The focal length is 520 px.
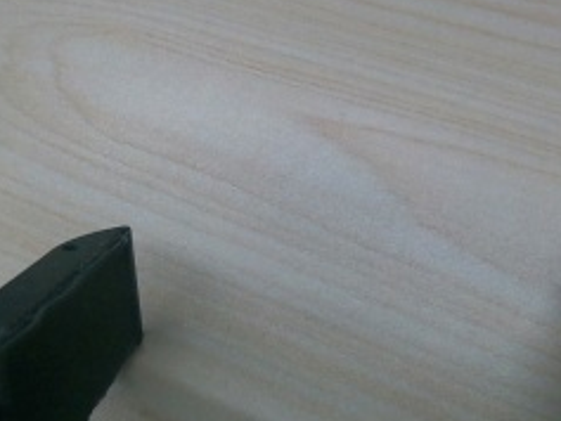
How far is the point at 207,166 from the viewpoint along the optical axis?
0.119 meters

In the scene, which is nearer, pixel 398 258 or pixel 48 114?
pixel 398 258

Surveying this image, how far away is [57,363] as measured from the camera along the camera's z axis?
0.221 feet

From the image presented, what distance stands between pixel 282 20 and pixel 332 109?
0.033m

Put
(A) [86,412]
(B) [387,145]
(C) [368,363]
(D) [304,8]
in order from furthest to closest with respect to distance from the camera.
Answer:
1. (D) [304,8]
2. (B) [387,145]
3. (C) [368,363]
4. (A) [86,412]

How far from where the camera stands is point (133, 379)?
0.326 feet

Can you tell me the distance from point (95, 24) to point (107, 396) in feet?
0.316

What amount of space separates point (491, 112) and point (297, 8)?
5.9 cm

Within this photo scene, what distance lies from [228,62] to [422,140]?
5.3 cm

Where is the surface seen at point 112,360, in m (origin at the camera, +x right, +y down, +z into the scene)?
(-0.025, 0.022, 0.079)

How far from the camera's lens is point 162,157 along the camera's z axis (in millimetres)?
121

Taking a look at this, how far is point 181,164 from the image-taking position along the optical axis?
0.393 feet

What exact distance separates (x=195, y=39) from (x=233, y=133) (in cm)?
3.3

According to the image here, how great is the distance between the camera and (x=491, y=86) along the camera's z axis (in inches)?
4.83

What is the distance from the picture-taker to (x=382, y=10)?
5.38 inches

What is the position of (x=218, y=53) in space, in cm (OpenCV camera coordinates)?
(-1.5, -4.0, 13.4)

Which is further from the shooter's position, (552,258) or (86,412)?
(552,258)

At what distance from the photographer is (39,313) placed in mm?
64

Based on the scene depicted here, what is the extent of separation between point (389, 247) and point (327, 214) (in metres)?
0.015

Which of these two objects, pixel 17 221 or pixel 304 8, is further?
pixel 304 8

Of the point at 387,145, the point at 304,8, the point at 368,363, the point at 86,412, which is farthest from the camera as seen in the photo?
the point at 304,8

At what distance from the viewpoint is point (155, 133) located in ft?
0.408

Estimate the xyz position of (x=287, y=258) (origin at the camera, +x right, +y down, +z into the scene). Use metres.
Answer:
(0.002, 0.010, 0.108)
